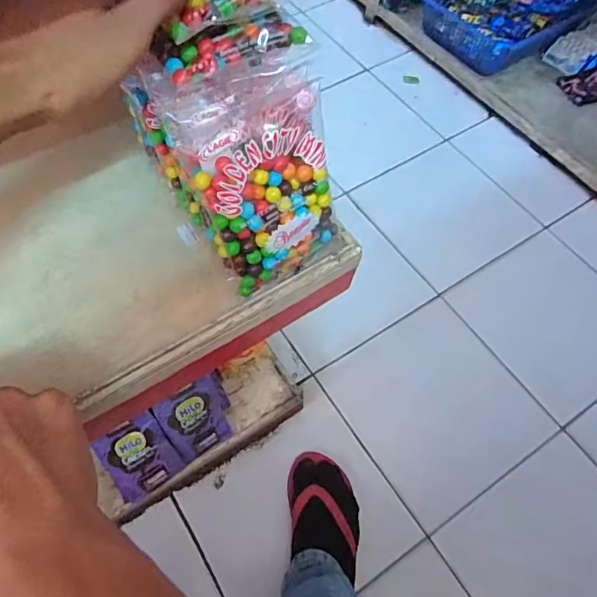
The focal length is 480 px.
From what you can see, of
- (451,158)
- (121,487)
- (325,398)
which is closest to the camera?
(121,487)

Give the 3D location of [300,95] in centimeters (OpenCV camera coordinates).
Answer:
(0.0, -12.0, 28.1)

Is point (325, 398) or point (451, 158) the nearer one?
point (325, 398)

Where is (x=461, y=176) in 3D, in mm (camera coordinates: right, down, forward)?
(370, -281, 1122)

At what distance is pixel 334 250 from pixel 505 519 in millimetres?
880

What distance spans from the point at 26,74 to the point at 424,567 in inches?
30.37

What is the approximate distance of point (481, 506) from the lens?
1.041 metres

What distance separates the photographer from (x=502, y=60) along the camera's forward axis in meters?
1.115

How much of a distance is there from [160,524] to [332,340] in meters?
0.424

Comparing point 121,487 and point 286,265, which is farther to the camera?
point 121,487

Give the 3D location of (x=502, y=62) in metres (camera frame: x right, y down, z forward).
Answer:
(0.463, -0.542, 1.119)

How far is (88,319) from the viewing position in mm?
338

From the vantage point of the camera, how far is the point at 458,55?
1.180 metres

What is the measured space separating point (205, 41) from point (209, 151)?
0.214 ft

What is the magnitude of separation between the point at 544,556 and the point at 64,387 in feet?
3.153

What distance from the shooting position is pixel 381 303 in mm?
947

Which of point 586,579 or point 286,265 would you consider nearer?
point 286,265

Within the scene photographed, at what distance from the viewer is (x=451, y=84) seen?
1.193 meters

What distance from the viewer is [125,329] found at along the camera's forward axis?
33.6cm

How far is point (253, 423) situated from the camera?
2.446ft

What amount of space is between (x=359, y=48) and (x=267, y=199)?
3.793 feet

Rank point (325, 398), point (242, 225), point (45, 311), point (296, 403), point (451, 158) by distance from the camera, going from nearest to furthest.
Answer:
point (242, 225)
point (45, 311)
point (296, 403)
point (325, 398)
point (451, 158)

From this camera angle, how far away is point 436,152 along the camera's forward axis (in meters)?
1.134
